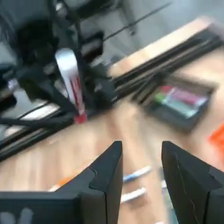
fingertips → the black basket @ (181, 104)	35 centimeters
